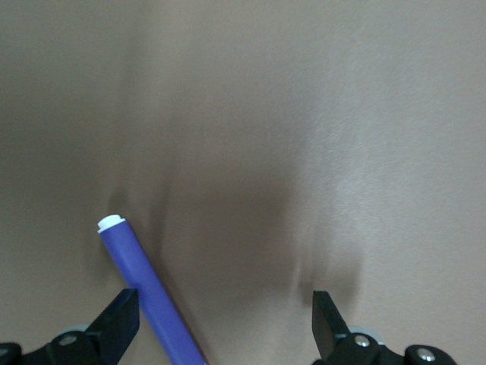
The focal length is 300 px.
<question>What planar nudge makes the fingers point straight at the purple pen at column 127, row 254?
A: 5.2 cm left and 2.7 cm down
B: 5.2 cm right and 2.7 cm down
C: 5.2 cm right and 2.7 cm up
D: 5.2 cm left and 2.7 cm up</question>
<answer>D</answer>
